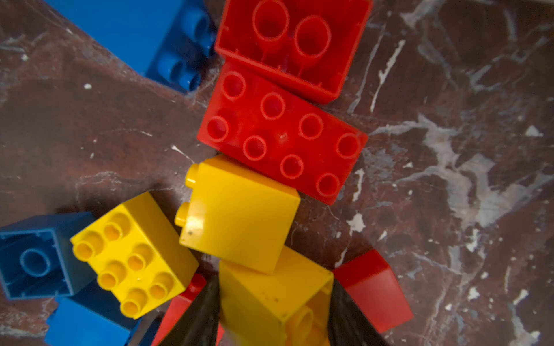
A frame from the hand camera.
### What's the distance to the red lego located at <262, 125> from the camera position?
7.8 centimetres

### I'm about to grab the yellow lego located at <235, 219>. How wide is it?
3.8 centimetres

### Estimate the physical length of the red lego located at <262, 125> from the picture.
6.2 centimetres

### Quick one: depth of the blue lego located at <41, 269>?
9.2 centimetres

### how far is the small square yellow plastic brick located at <141, 263> from the red lego located at <262, 125> in real life
8.1 centimetres

